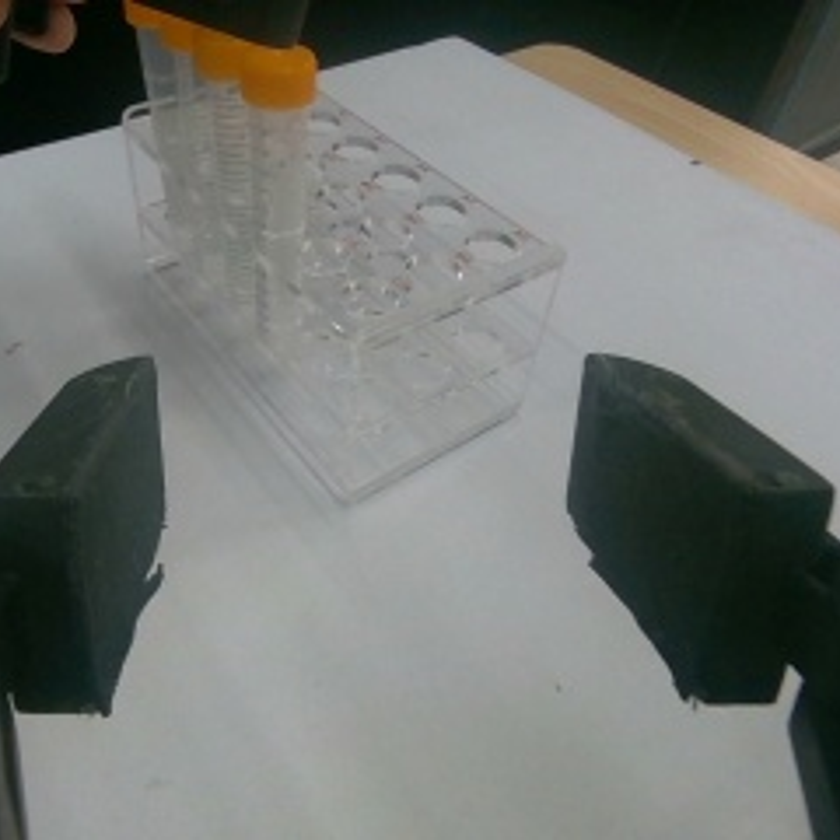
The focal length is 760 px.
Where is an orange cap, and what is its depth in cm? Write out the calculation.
Pixel: (274, 68)
Edge pixels: (243, 77), (313, 77)
Span in the image = 313 - 243 = 70 px
Physical span ~ 1.9 cm
Depth = focal length * physical span / span in the image = 760 * 1.9 / 70 = 20.6 cm
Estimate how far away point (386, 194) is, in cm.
25.7
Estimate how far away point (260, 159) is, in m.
0.23
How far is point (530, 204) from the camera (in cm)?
38.2
